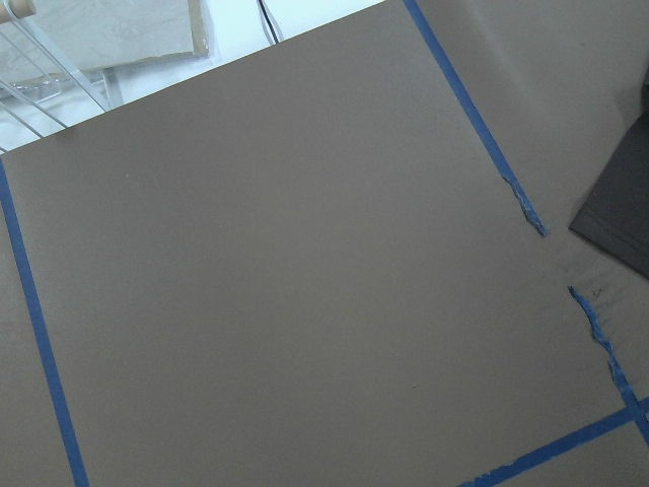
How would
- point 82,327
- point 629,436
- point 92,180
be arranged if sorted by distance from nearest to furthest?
point 629,436, point 82,327, point 92,180

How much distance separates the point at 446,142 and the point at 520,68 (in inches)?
3.88

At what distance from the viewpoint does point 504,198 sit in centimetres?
39.2

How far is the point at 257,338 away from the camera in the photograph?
1.232ft

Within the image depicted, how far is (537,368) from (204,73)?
1.242ft

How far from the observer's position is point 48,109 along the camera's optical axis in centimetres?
53.6

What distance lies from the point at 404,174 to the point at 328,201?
0.226ft

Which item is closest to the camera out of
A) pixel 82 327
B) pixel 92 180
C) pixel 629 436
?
pixel 629 436

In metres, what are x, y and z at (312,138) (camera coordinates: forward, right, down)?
(0.412, -0.011, -0.094)

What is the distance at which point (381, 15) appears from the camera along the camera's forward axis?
0.437 metres

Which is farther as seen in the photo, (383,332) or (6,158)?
(6,158)

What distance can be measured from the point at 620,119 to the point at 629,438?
25.9 cm

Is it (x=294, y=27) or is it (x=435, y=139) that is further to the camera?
(x=294, y=27)

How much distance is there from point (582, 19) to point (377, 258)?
0.956 feet

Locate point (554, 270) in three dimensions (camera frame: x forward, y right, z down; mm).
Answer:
(377, 183, 19)

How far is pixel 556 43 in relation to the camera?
1.388 ft

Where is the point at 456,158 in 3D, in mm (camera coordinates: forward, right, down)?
(402, 112, -75)

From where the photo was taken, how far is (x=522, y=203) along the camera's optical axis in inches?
15.35

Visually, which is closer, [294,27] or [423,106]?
[423,106]

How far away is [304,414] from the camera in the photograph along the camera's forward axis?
1.184ft

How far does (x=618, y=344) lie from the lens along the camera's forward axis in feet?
1.185

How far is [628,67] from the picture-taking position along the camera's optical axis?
0.414 metres

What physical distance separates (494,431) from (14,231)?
42.5 centimetres
